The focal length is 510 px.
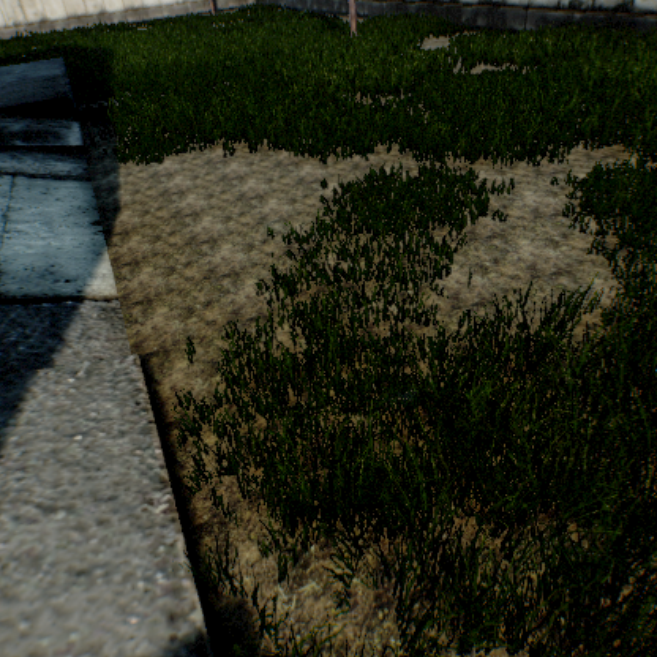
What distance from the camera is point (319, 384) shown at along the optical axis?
376 cm

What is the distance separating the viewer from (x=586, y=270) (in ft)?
17.1

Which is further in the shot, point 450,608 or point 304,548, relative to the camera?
point 304,548

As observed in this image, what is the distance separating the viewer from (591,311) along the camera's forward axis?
15.1 ft

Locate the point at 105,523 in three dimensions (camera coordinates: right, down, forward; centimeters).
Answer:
(-135, 116, 313)

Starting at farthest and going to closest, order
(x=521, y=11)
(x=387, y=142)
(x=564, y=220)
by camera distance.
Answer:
(x=521, y=11), (x=387, y=142), (x=564, y=220)

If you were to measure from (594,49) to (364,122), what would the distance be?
7487mm

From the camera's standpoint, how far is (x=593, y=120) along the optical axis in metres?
7.75

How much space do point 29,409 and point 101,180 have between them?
20.5 feet

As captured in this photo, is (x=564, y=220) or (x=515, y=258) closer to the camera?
(x=515, y=258)

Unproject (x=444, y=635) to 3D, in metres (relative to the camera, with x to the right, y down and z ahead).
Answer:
(0.60, 1.58, 2.73)

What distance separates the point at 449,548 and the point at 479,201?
461 cm

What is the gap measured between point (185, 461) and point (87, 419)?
2.65ft

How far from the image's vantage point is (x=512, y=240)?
5.84 m

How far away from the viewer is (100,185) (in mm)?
8661

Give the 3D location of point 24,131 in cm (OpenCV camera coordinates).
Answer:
(-646, -421, 1052)

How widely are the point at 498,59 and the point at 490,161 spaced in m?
6.91

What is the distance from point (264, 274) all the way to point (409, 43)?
47.5 ft

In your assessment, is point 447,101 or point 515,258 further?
point 447,101

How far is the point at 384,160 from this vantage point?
8.34m

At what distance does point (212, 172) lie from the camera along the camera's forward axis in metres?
8.64

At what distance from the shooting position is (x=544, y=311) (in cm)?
475

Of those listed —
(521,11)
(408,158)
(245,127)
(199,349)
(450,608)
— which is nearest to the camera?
(450,608)
